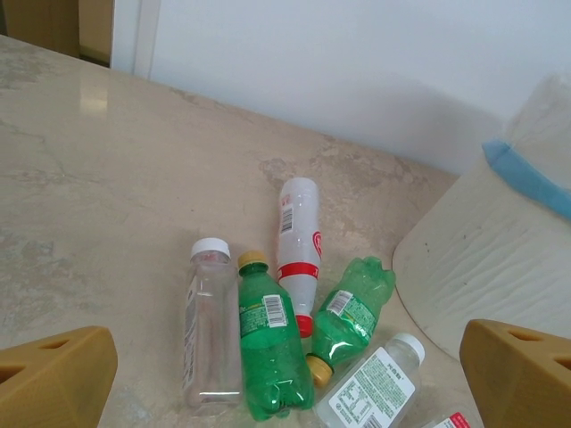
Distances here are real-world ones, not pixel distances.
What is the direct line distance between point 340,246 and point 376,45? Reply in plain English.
approx 349 mm

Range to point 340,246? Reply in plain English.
Its depth is about 502 mm.

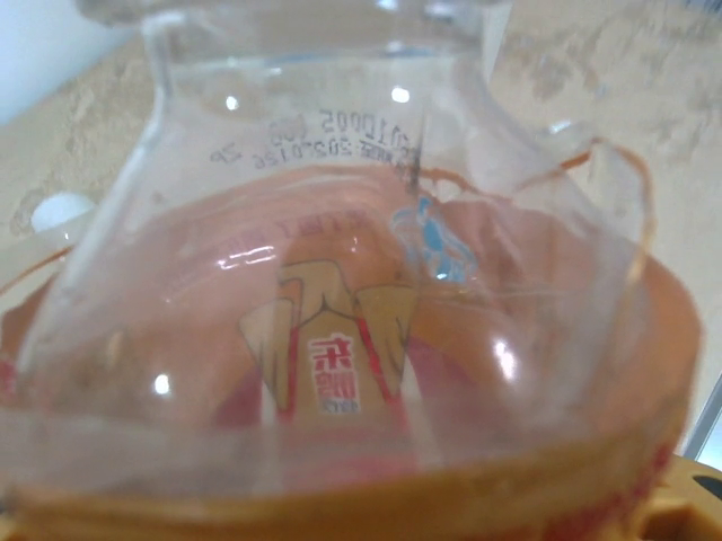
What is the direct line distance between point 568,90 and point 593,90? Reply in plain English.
approx 25 mm

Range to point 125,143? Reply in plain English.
Its depth is about 466 mm.

